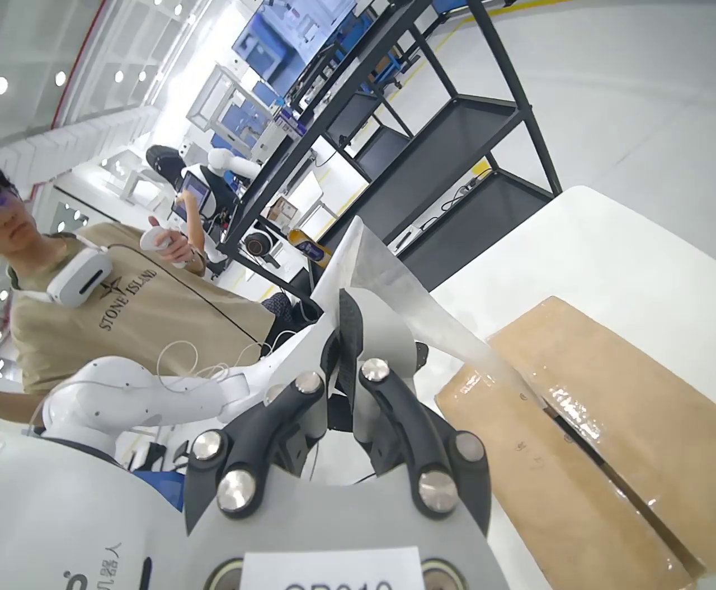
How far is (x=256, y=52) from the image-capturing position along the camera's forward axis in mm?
3203

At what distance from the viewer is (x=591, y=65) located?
1.325 meters

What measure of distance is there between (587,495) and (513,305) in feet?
1.285

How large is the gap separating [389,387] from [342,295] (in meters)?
0.049

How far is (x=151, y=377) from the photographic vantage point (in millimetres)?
433

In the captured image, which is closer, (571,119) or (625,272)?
(625,272)

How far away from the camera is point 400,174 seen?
921mm

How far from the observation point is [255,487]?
2.20 inches

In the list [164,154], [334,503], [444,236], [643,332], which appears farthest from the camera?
[164,154]

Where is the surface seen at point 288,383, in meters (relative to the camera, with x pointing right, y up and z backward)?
(-0.019, -0.028, -0.085)

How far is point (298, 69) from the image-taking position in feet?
10.839

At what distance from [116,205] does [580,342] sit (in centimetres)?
558.2

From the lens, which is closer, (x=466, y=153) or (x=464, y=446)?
(x=464, y=446)

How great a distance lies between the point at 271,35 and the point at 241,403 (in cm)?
431.7

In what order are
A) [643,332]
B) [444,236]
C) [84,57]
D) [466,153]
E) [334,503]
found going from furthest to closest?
[84,57] > [444,236] > [466,153] > [643,332] > [334,503]

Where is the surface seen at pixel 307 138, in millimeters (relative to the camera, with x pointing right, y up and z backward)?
(-96, 356, -600)

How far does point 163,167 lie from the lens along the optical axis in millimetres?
1427

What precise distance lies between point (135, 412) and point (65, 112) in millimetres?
5300

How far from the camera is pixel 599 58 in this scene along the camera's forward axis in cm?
130.1

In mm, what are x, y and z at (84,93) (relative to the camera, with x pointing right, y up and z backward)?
(-3624, 2812, -3293)

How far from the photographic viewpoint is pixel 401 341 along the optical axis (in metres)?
0.095

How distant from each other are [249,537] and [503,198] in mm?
1172

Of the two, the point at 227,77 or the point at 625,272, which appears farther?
the point at 227,77
